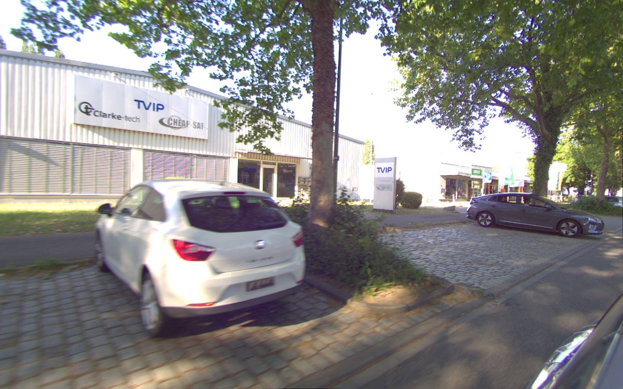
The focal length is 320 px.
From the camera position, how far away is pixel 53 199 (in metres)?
13.9

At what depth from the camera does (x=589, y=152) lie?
135 feet

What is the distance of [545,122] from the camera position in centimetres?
1454

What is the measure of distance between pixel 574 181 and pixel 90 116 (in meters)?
75.7

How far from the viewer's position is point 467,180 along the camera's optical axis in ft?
134

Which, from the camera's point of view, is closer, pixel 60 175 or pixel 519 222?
pixel 519 222

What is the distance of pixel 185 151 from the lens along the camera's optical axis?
17.4 m

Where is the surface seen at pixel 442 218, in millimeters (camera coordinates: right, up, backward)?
(5867, -1162, -13955)

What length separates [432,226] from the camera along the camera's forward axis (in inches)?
469

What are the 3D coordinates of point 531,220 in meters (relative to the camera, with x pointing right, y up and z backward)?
(8.41, -1.09, -12.08)

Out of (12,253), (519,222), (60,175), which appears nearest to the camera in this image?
(12,253)

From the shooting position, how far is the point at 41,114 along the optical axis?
531 inches

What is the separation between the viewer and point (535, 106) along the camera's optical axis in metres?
14.4

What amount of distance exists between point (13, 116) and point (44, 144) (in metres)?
1.39

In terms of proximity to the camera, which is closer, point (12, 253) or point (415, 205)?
point (12, 253)

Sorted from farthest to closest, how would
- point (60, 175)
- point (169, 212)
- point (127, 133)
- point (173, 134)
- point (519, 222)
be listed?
point (173, 134)
point (127, 133)
point (60, 175)
point (519, 222)
point (169, 212)

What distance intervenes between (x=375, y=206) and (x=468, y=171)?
24.1 meters

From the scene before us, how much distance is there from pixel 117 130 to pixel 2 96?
406 centimetres

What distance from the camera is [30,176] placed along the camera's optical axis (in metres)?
13.3

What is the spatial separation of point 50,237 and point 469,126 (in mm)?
20248

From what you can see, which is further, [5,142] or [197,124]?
[197,124]

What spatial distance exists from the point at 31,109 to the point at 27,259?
11725 millimetres

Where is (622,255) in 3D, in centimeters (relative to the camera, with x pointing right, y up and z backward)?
(762, -151, -778)
